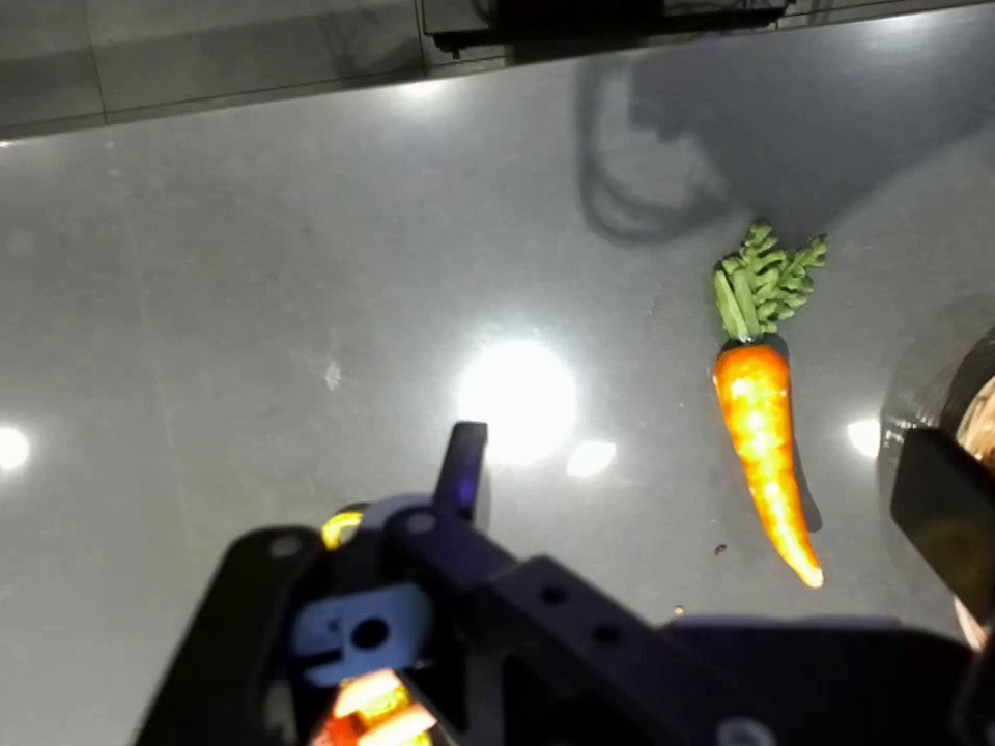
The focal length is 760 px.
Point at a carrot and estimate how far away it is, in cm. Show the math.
Pixel: (761, 283)
Endpoints: (767, 533), (770, 227)
Span in pixels = sqrt((770 - 767)^2 + (533 - 227)^2) = 306 px
True span: about 17.8 cm
Depth = focal length * true span / span in pixels = 760 * 17.8 / 306 = 44.2 cm
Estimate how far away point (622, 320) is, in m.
0.470
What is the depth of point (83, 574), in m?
0.530
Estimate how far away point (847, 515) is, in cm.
47.9
